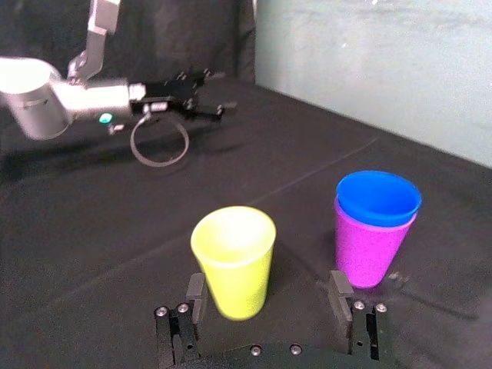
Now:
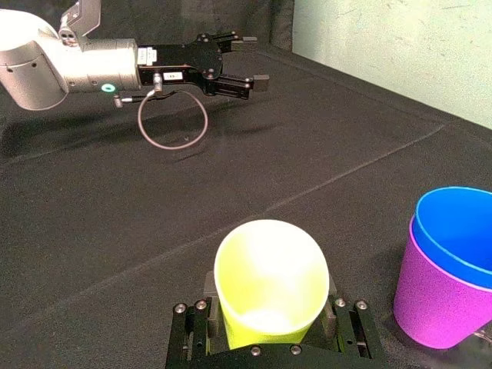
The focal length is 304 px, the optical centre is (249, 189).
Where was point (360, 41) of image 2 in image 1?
[314, 72]
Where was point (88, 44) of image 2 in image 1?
[90, 84]
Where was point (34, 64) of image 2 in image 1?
[45, 102]
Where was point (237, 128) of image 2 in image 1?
[211, 148]
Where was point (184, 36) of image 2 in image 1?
[160, 72]
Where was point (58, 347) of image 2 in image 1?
[82, 315]
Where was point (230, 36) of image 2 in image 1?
[203, 73]
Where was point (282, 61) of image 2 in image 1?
[247, 92]
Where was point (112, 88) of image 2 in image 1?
[108, 118]
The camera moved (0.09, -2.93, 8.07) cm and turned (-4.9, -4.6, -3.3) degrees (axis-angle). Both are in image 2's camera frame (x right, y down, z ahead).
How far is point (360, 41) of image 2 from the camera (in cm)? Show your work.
Same point in image 1: (314, 72)
Lens distortion: small
Corrected for the turn = (314, 72) rotated by (4.9, 4.6, 3.3) degrees = (351, 43)
Disparity in x = 351 - 360 = -9 px, too small to triangulate
Estimated depth ≈ 87.3 cm
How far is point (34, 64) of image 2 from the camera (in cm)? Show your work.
Same point in image 1: (45, 102)
Lens distortion: small
Corrected for the turn = (45, 102) rotated by (4.9, 4.6, 3.3) degrees = (79, 67)
Disparity in x = 79 - 34 = 45 px
Pixels from centre = 79 - 249 = -170 px
Depth = (focal length · move right - pixels from centre · move ahead) / disparity = (304 · 0.09 - (-170) · 8.07) / 45 = (27.36 - (-1371.9)) / 45 = 1399.26 / 45 = 31.1 cm
